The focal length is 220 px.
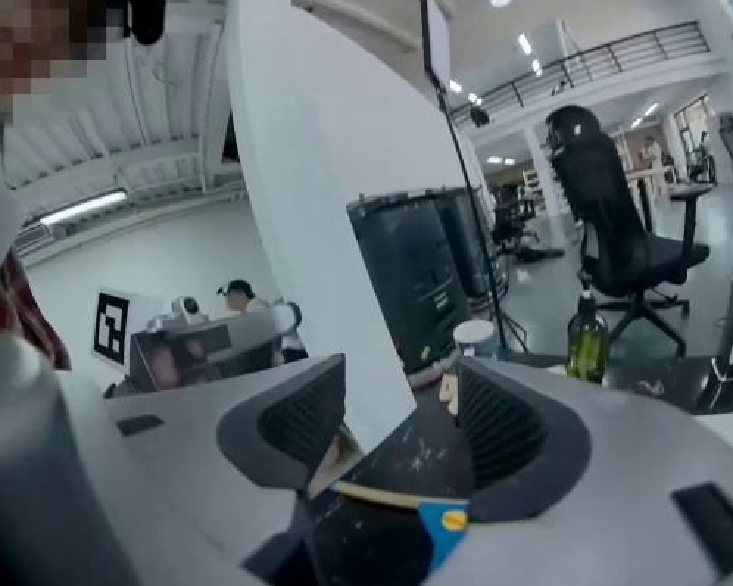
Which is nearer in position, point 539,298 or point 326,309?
point 326,309

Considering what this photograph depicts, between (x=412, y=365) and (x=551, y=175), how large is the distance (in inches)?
218.47

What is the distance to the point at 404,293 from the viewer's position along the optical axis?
42.67 inches

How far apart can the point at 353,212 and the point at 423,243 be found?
39.5 cm

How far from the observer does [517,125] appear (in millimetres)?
3503

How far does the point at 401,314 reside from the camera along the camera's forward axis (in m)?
1.107

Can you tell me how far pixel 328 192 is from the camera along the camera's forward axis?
661 millimetres

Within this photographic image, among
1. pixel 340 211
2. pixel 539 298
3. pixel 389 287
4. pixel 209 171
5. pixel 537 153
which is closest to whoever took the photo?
pixel 340 211

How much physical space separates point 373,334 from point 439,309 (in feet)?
1.785

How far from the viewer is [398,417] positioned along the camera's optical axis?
857 mm

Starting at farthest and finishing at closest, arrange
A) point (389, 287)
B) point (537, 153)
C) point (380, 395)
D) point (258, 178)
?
point (537, 153) > point (389, 287) > point (380, 395) > point (258, 178)

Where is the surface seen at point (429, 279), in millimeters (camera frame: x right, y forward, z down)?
(327, 1138, -69)

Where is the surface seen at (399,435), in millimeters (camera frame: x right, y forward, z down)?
(49, 345, 237)

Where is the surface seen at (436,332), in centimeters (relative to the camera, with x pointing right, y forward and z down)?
(37.0, 116.5, 21.6)

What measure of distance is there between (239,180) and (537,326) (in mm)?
4492

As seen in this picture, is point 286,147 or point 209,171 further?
point 209,171

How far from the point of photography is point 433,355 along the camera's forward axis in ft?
3.829

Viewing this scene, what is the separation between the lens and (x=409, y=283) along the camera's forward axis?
1086 millimetres

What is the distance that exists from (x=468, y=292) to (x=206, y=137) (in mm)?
2963

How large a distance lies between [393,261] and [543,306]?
129.0cm

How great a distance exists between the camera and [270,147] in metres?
0.541

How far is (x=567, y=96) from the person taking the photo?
7.705ft
